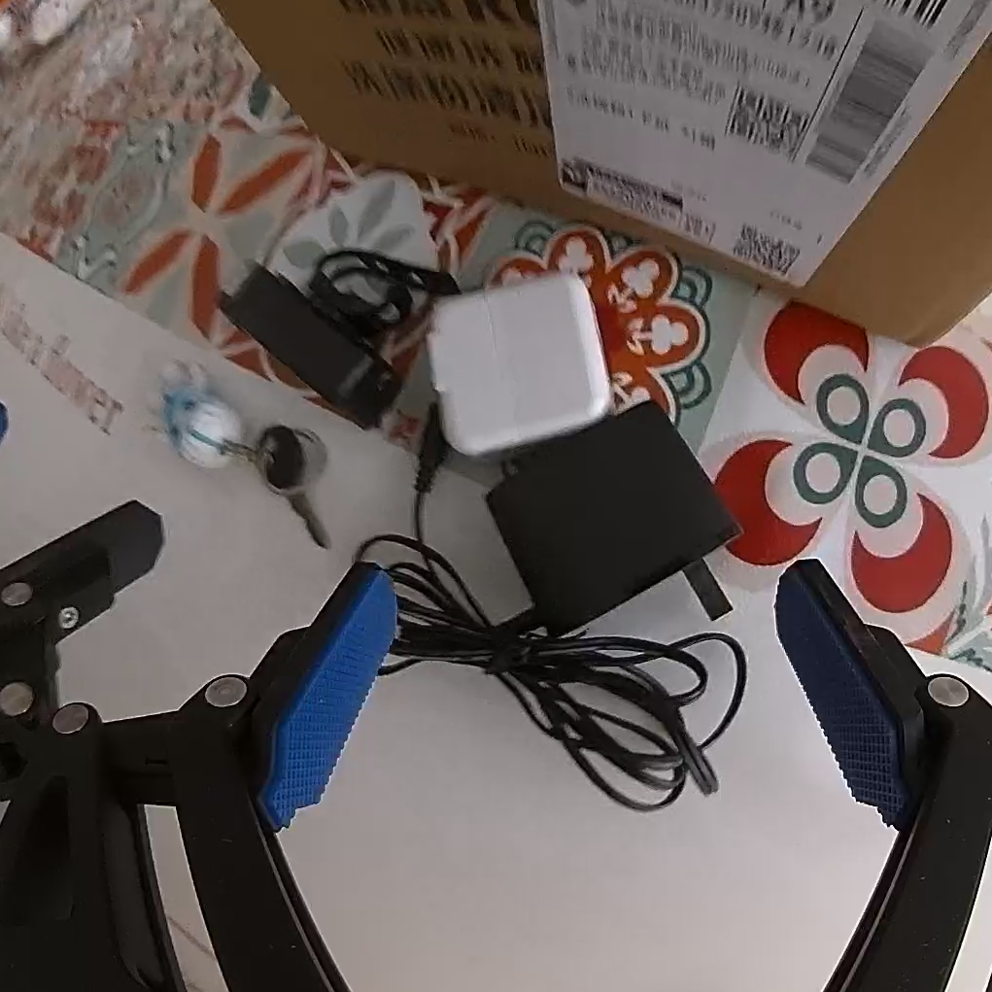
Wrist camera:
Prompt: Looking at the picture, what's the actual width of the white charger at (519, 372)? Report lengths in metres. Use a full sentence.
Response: Measured across, the white charger at (519, 372) comes to 0.045 m.

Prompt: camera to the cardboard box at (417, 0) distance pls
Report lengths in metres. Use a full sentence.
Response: The camera is separated from the cardboard box at (417, 0) by 0.106 m.

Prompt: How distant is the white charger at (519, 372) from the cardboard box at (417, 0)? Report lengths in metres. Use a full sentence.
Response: Going straight from the cardboard box at (417, 0) to the white charger at (519, 372) covers 0.095 m.

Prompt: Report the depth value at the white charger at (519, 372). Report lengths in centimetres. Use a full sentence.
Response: The estimated depth of the white charger at (519, 372) from the camera is 15.2 cm.

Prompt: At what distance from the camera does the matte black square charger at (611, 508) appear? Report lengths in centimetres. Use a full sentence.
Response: Measured from the camera, the matte black square charger at (611, 508) is 13.9 cm away.

